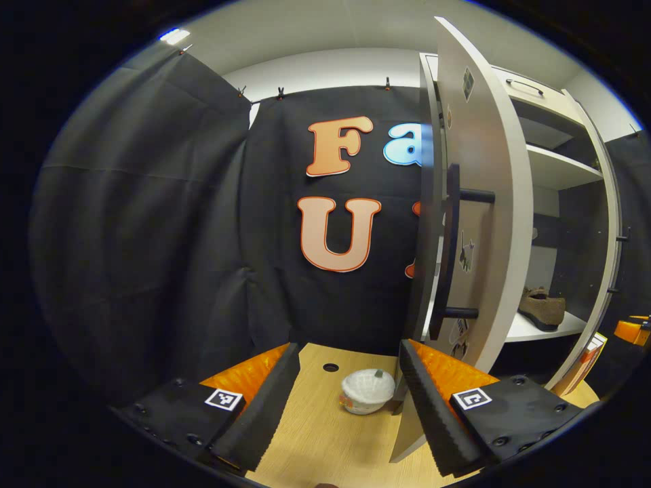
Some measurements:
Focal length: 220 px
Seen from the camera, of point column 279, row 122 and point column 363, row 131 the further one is point column 279, row 122.
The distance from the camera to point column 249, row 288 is 0.91 meters.
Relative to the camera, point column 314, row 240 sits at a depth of 0.82 meters.
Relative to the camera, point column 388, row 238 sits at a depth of 0.74 meters.
